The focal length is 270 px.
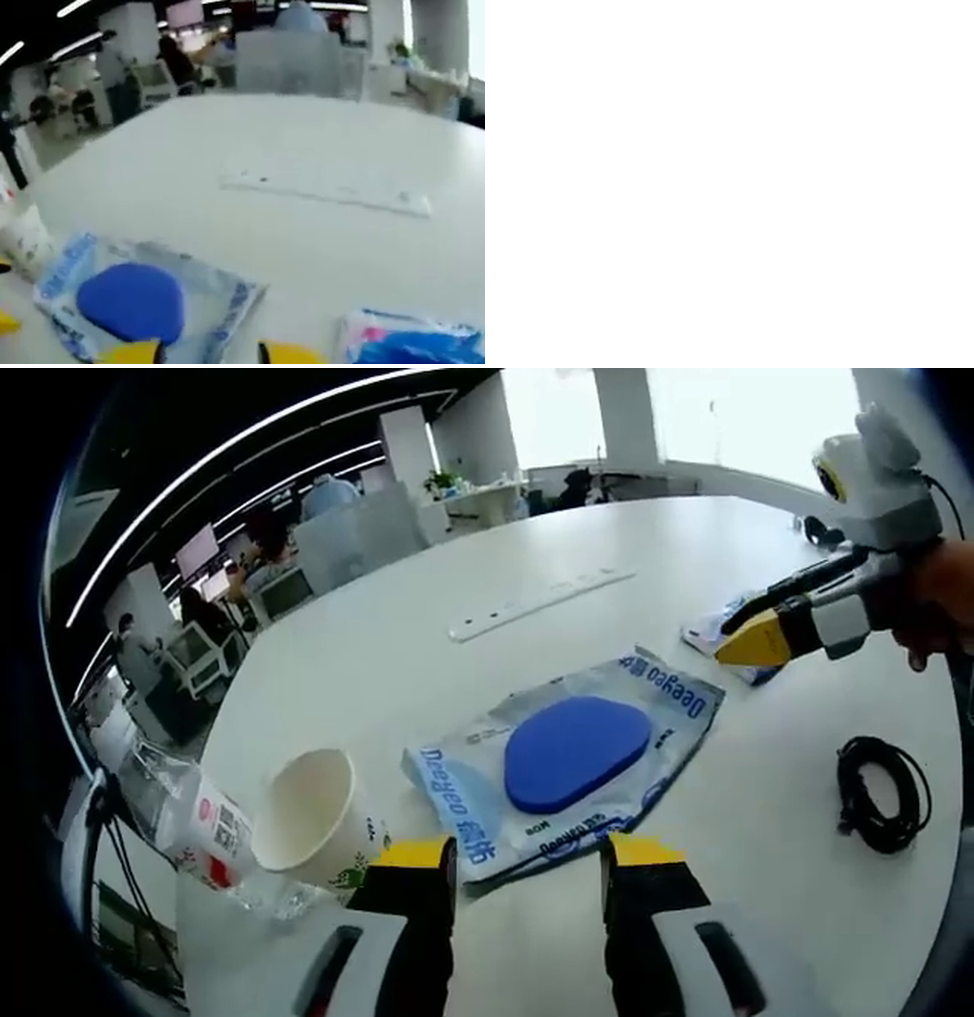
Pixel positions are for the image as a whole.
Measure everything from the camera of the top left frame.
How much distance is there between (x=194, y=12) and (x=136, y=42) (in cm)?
254.0

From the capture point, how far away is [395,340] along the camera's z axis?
0.431 feet

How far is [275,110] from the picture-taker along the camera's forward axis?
704mm

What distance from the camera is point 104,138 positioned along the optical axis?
670 mm

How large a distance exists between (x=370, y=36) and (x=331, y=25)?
2.676 ft

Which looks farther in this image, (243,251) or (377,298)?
(243,251)

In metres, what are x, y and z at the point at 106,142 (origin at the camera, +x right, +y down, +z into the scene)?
(-0.346, -0.115, 0.632)

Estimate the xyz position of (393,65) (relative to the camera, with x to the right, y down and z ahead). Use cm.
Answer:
(171.0, -135.4, 248.1)

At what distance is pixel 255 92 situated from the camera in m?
1.123

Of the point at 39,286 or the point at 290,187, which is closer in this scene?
the point at 39,286

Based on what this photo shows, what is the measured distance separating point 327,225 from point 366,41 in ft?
18.656

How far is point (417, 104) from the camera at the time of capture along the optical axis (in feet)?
12.560

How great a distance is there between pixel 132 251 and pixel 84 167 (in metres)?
0.352

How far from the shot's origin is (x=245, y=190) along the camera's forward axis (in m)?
0.359

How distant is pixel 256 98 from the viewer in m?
0.843

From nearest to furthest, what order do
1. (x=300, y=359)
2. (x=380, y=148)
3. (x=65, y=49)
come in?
(x=300, y=359)
(x=380, y=148)
(x=65, y=49)

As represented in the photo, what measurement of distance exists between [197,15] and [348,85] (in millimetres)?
2054

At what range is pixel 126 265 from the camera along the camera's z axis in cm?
23.0

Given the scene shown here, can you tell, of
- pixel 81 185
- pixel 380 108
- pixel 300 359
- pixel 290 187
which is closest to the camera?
pixel 300 359

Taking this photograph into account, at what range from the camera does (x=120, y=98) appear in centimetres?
297.3

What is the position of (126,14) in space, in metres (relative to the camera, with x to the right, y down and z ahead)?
(-2.131, -3.499, 4.326)

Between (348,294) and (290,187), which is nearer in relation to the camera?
(348,294)

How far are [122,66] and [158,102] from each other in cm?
80.3
